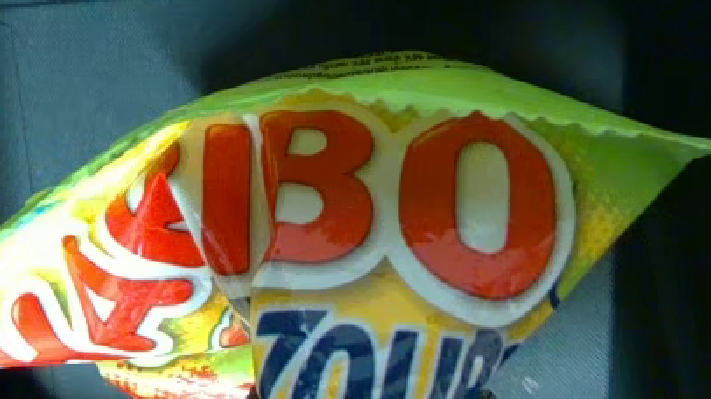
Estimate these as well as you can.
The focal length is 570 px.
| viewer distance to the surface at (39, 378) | 190mm. |
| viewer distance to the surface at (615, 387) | 152mm. |
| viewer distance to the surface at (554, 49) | 137mm. |
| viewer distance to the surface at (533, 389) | 158mm. |
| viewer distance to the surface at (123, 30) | 157mm. |
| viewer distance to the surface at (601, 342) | 151mm. |
